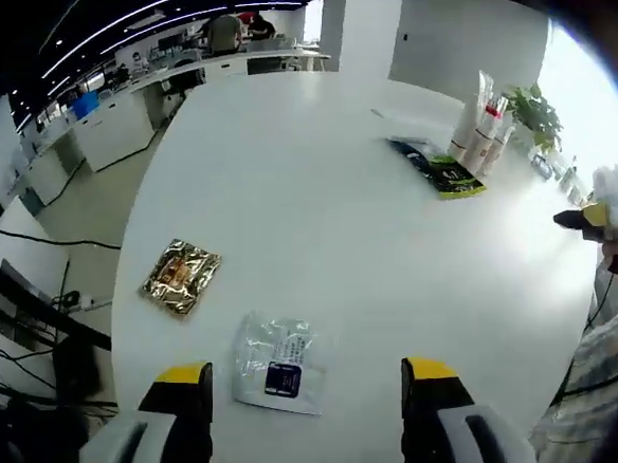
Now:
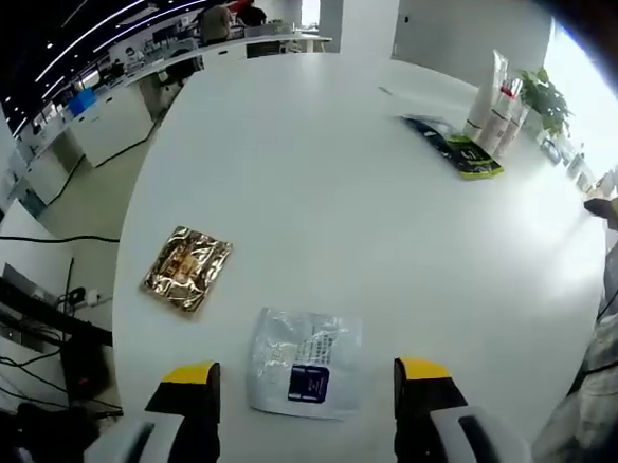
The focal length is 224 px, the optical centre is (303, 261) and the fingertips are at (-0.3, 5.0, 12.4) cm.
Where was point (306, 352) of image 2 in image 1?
[282, 352]
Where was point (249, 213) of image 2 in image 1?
[238, 228]
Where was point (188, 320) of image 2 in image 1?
[181, 322]
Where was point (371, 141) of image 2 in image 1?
[356, 162]
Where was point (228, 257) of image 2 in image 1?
[217, 268]
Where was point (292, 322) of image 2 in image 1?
[270, 326]
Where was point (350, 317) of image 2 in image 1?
[327, 324]
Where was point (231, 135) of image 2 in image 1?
[227, 153]
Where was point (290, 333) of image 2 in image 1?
[268, 335]
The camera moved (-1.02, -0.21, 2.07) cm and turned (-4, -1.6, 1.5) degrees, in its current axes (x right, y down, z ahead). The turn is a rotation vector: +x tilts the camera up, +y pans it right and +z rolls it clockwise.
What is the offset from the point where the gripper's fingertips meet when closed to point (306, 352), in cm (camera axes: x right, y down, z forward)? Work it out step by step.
Same point in image 1: (282, 352)
Lens distortion: small
With the camera's turn undone = (282, 352) rotated by (4, 1.6, -1.5) degrees = (291, 335)
Shift in y = 335 - 352 = -17 px
Pixels from centre = 335 - 261 = 74 px
Depth = (focal length * move down - pixels from centre * move ahead) / shift = (224 * (-0.21) - 74 * 2.07) / (-17) = (-47.04 - 153.18) / (-17) = -200.22 / (-17) = 11.8 cm
Right of the camera ≈ 0.2 cm
Down from the camera ≈ 5.1 cm
Offset = (right, down, depth) - fingertips = (0.2, 5.1, 11.8) - (-0.3, 5.0, 12.4) = (0.5, 0.1, -0.6) cm
Would the fingertips close on that exact spot? yes
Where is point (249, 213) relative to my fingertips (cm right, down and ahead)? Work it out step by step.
Same point in image 1: (238, 228)
Lens distortion: small
With the camera's turn undone = (238, 228) rotated by (4, 1.6, -1.5) degrees = (243, 214)
Shift in x = 243 - 249 = -6 px, too small to triangulate
Depth by eye ≈ 17.6 cm
Right of the camera ≈ -4.4 cm
Down from the camera ≈ -4.0 cm
Offset = (right, down, depth) - fingertips = (-4.4, -4.0, 17.6) - (-0.3, 5.0, 12.4) = (-4.1, -9.0, 5.2) cm
Would the fingertips close on that exact spot? no
